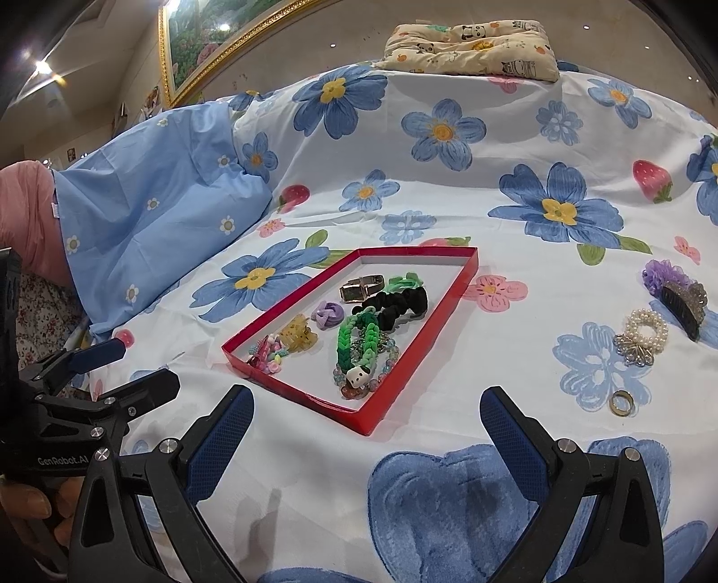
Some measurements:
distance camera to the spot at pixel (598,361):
178 mm
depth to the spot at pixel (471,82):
416 mm
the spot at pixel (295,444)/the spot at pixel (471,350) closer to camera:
The spot at pixel (295,444)
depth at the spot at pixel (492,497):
107 mm
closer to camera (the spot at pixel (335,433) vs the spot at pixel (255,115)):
The spot at pixel (335,433)
